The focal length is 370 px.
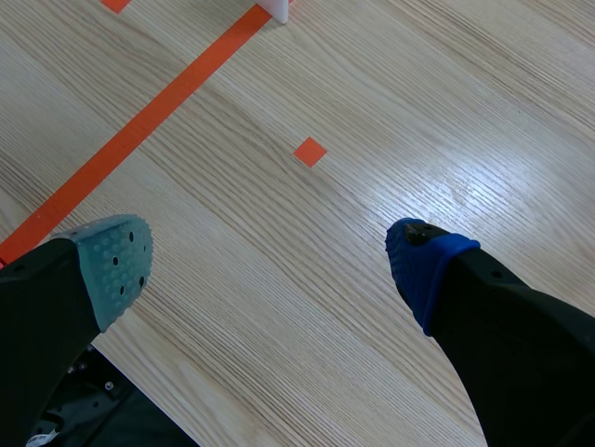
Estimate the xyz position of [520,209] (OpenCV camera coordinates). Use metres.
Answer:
(0.175, -0.009, 0.290)

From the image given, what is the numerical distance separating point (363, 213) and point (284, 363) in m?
0.124

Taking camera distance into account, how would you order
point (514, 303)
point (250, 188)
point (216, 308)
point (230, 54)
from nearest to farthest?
point (514, 303) → point (216, 308) → point (250, 188) → point (230, 54)

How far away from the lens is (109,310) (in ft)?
0.339

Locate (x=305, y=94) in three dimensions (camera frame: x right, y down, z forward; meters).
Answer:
(0.002, -0.107, 0.306)

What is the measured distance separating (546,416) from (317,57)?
1.010 ft

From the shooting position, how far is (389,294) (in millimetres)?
269

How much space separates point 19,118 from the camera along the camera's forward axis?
0.950 ft

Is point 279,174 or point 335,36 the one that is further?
point 335,36

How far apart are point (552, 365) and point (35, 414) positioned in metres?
0.105

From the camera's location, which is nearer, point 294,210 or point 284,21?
point 294,210

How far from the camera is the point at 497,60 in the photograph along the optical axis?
1.059ft

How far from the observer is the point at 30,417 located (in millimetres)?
76

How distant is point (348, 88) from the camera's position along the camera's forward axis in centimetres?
30.9

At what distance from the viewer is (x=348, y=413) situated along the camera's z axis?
0.249 metres

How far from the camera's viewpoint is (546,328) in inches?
2.58

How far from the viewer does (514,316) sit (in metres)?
0.073

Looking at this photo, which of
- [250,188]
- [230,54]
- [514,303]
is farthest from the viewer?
[230,54]

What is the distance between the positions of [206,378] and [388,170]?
20.6 cm

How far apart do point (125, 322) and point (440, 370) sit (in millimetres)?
227

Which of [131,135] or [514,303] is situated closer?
[514,303]

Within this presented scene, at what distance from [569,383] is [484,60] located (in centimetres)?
33.3

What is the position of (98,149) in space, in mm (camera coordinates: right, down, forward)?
(-162, -57, 286)
